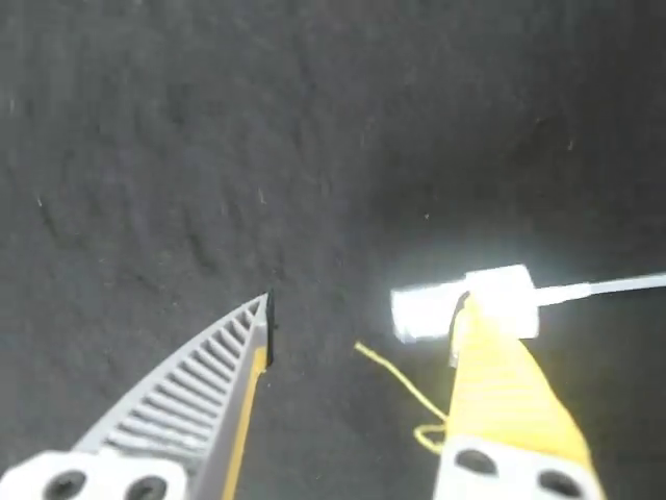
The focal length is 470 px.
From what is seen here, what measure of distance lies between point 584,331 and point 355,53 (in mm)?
119

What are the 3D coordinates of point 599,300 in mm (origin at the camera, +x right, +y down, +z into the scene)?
(90, 18, 153)

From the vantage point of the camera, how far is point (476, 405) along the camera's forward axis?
91mm

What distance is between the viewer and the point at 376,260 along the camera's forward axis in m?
0.165

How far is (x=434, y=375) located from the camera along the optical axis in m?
0.167

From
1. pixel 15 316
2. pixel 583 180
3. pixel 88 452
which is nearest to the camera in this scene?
pixel 88 452

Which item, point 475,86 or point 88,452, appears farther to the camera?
point 475,86

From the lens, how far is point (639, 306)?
151 millimetres

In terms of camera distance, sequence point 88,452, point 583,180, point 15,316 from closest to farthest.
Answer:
1. point 88,452
2. point 583,180
3. point 15,316

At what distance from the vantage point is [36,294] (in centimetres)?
19.3

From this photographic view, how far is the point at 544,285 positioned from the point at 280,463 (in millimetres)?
116

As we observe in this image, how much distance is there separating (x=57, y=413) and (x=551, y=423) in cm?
19.3

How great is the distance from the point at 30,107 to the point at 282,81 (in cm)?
10.2

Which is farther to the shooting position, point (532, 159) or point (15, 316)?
point (15, 316)

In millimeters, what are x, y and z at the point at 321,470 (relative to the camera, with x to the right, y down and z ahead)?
(0, 85, 179)

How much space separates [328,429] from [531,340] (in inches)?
3.11

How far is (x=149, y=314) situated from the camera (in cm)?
18.5

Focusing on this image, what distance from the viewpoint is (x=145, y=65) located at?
173 mm

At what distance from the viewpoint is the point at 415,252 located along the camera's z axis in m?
0.162

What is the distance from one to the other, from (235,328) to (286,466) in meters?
0.092

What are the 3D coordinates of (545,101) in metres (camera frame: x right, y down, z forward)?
(0.070, -0.044, 0.148)

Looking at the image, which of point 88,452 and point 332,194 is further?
point 332,194

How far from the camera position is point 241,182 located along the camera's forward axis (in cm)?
17.1
